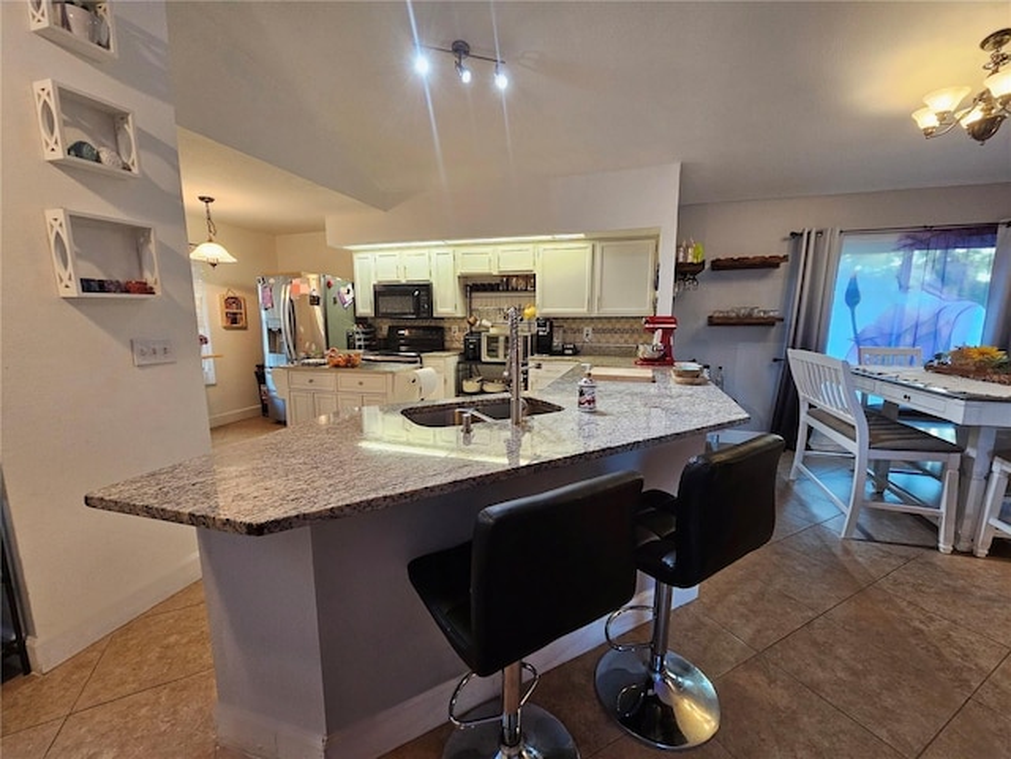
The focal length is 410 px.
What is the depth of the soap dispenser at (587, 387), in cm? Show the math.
Opposite edges: (587, 363), (586, 411)
Actual size ≈ 18.8 cm
Size in pixels = √((587 − 586)² + (411 − 363)²) = 48 px
Distance from the camera = focal length × actual size ÷ size in pixels = 410 × 18.8 ÷ 48 = 160.6 cm
